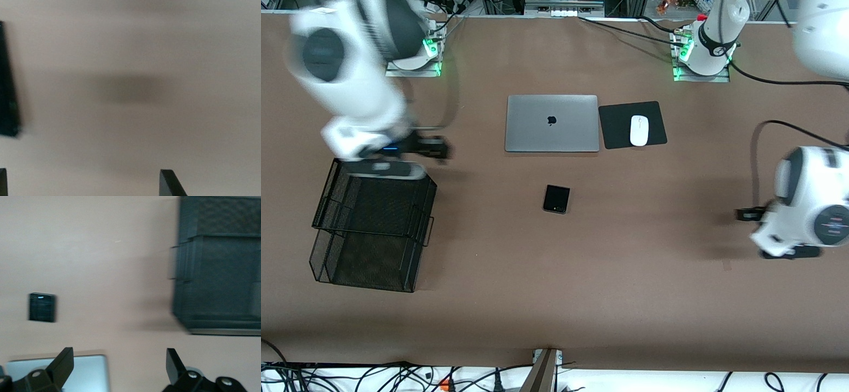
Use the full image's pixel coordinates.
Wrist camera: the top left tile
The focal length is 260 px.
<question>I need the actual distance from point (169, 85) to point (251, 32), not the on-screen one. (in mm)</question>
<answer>96 millimetres</answer>
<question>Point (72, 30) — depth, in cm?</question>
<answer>27.5 centimetres</answer>
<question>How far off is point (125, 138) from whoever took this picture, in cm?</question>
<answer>33.9 centimetres</answer>
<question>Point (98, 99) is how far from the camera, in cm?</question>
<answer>31.5 centimetres</answer>
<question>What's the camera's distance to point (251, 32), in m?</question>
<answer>0.259 metres</answer>
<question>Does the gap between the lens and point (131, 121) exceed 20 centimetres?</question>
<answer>yes</answer>
